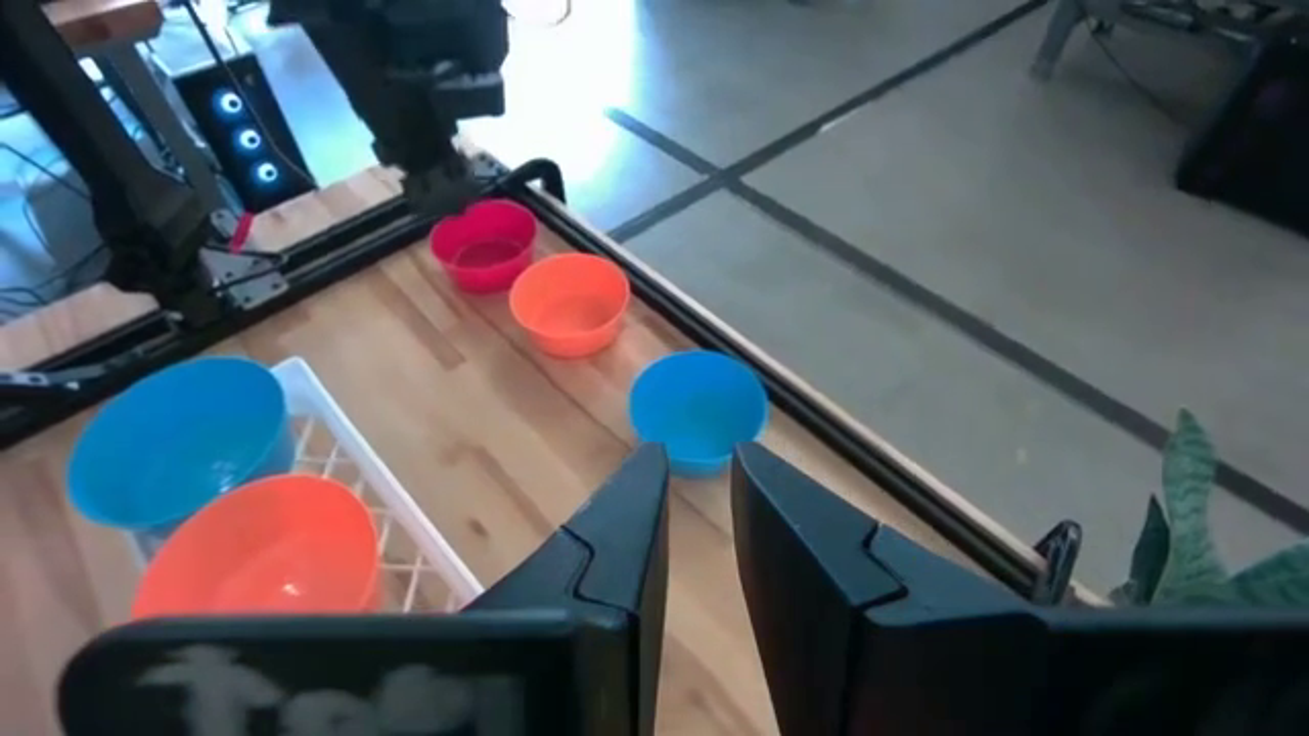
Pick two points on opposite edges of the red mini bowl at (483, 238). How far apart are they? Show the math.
Real size ≈ 11.6 cm
Edge pixels: (444, 268), (537, 225)
Size in pixels = √((537 - 444)² + (268 - 225)²) = 102 px
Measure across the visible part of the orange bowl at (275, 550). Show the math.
Real size ≈ 10.5 cm
Edge pixels: (160, 548), (375, 542)
Size in pixels = √((375 - 160)² + (548 - 542)²) = 215 px
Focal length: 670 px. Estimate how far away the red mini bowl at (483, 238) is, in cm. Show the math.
Distance = focal length × real size / size in pixels = 670 × 11.6 / 102 = 76.2 cm
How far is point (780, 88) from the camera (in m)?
2.76
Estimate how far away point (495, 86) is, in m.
0.48
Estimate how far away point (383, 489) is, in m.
0.41
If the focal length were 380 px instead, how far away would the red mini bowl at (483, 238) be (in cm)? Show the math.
Distance = focal length × real size / size in pixels = 380 × 11.6 / 102 = 43.2 cm
